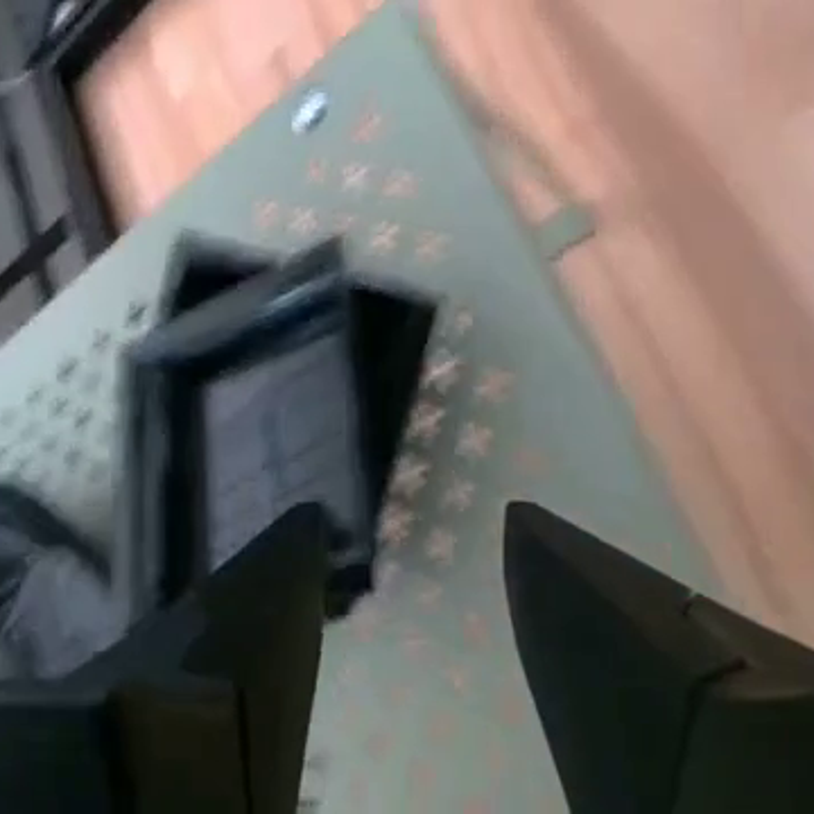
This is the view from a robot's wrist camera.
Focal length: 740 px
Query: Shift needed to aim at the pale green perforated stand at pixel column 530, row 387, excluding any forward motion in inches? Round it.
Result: right by 1, up by 1
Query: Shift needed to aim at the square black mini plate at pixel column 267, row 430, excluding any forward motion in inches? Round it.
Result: left by 1, up by 0
